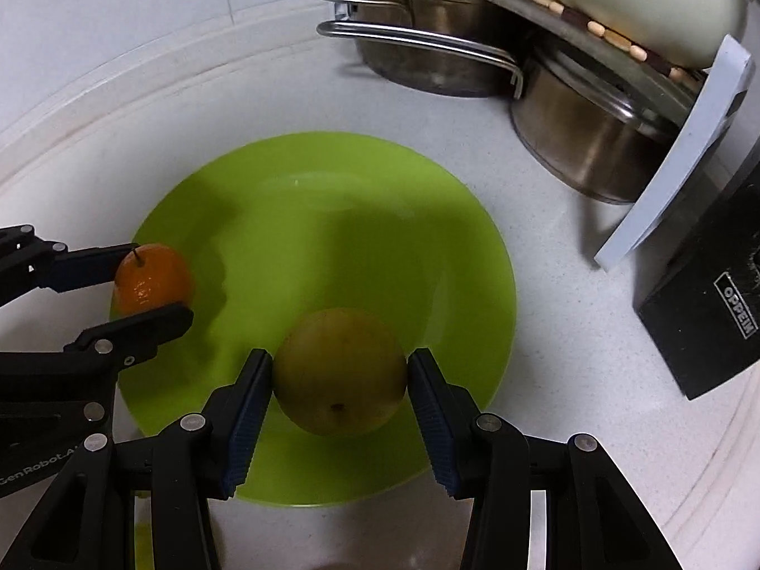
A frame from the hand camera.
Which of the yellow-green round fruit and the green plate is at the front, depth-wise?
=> The yellow-green round fruit.
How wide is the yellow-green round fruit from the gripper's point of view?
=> 1.7 in.
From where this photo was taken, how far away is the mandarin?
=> 5.5 in.
